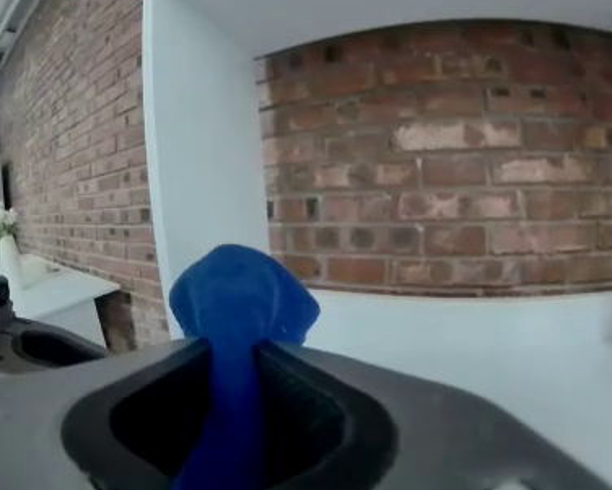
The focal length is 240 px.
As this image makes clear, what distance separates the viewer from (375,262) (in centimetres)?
46.9

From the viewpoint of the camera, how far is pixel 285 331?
0.12 m

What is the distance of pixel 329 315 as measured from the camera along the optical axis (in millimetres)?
426

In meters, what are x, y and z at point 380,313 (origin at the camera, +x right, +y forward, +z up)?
(0.121, 0.405, -0.109)

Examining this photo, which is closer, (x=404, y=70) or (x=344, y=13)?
(x=344, y=13)

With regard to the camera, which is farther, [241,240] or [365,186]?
[365,186]

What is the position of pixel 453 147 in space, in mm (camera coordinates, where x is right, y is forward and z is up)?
(256, 389, 155)

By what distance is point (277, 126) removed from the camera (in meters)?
0.45

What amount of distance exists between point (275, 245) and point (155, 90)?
0.38 metres

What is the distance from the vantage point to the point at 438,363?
0.35m

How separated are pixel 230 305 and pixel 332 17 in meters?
0.40

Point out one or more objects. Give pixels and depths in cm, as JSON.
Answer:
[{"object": "blue cloth", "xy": [238, 295], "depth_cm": 11.0}, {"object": "small vase", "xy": [8, 262], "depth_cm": 47.1}]

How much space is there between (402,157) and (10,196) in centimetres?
241.7

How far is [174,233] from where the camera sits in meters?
0.21

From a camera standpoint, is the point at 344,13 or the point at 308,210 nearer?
the point at 344,13

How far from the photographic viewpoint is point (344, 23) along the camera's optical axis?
0.30 metres

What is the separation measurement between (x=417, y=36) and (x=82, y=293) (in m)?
1.07

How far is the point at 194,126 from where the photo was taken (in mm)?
229
